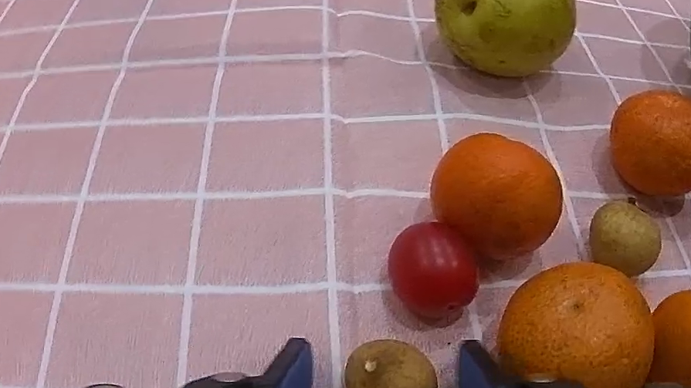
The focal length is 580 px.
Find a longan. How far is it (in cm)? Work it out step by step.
Pixel: (390, 384)
Endpoints: (343, 386), (438, 386)
Apparent size = 438 − 343 = 95 px
Actual size ≈ 2.5 cm
Depth = focal length × actual size / apparent size = 580 × 2.5 / 95 = 15.3 cm
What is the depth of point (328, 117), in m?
0.228
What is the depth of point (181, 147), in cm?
21.2
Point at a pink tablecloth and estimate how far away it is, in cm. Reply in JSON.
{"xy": [232, 28], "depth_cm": 26.0}
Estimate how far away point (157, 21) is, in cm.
26.0
